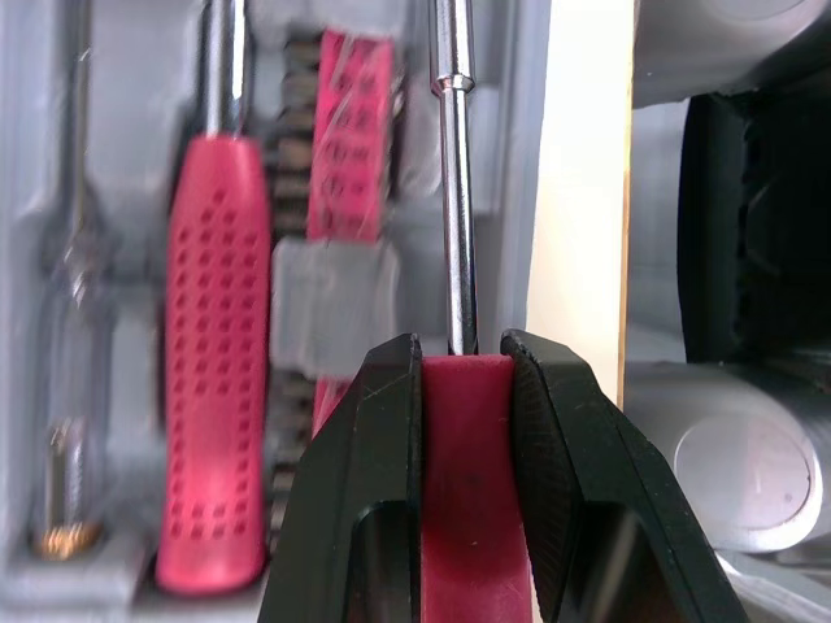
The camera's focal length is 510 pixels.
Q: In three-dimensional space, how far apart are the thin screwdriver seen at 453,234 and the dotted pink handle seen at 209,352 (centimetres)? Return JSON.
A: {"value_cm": 6.0}
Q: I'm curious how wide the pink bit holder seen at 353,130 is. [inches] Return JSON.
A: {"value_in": 0.7}
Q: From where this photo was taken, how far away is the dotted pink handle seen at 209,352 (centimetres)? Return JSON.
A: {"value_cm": 11.3}
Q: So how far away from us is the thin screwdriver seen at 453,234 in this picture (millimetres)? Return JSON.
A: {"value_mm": 103}
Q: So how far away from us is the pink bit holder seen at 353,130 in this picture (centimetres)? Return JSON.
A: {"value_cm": 11.7}
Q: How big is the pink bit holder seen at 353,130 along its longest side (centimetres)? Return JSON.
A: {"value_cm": 4.7}
